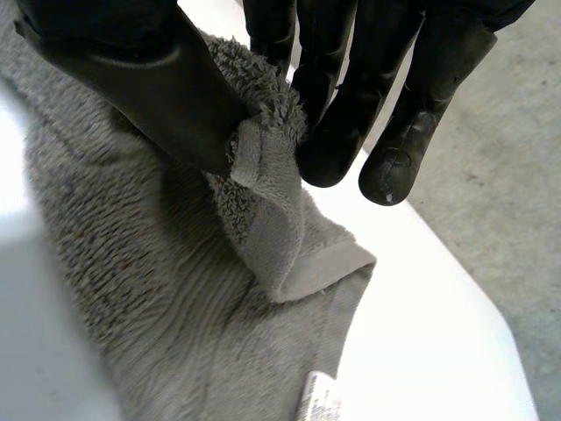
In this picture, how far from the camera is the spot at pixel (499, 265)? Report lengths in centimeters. 58.8 cm
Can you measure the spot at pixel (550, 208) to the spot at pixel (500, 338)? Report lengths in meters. 0.218 m
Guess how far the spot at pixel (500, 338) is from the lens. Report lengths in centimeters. 50.3 cm
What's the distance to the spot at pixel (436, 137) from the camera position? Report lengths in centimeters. 58.2 cm
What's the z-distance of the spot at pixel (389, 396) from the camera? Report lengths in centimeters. 22.4 cm
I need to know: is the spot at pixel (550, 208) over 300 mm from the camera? yes
